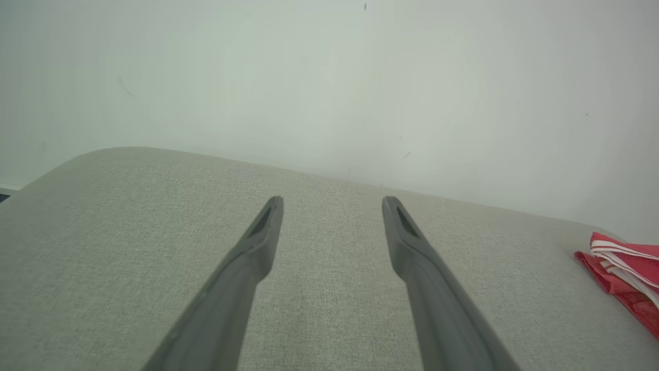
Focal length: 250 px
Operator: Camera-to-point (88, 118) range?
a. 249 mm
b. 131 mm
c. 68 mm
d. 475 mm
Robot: d
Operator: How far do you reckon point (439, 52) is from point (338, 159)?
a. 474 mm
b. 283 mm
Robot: b
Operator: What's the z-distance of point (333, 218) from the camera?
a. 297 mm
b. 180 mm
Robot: a
